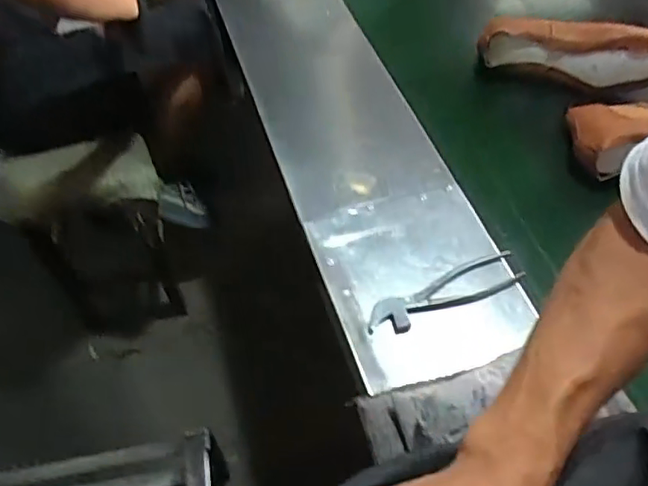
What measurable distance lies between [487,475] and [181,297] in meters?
1.243

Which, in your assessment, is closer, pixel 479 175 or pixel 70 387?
pixel 479 175

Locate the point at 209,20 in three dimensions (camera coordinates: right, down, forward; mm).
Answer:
(-217, -418, 1122)

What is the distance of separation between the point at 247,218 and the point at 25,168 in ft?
1.993

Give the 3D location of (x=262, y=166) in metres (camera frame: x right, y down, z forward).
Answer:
(-0.153, -0.187, 1.453)

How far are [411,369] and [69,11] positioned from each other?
0.675 metres

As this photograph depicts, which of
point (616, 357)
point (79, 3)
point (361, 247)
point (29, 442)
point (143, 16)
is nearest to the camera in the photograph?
point (616, 357)

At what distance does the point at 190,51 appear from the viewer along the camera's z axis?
1149 millimetres

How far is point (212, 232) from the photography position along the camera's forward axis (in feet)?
4.986

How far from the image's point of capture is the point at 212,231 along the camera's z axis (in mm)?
1519

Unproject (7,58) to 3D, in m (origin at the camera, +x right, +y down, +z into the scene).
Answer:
(-0.573, -0.333, 1.060)

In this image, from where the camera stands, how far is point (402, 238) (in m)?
0.761

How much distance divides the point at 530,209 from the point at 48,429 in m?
1.207

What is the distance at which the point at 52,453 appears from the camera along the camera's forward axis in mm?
1376

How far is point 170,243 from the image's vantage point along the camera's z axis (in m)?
1.493

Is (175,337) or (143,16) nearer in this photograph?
(143,16)

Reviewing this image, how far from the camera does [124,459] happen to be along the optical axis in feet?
3.443

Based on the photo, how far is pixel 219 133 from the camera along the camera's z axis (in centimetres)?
132.6

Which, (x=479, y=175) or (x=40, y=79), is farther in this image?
(x=40, y=79)

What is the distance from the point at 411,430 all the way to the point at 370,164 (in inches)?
15.42

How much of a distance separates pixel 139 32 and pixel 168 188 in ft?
1.253

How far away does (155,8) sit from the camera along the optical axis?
1047 mm

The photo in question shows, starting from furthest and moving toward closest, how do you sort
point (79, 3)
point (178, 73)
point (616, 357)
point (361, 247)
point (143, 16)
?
1. point (178, 73)
2. point (143, 16)
3. point (79, 3)
4. point (361, 247)
5. point (616, 357)
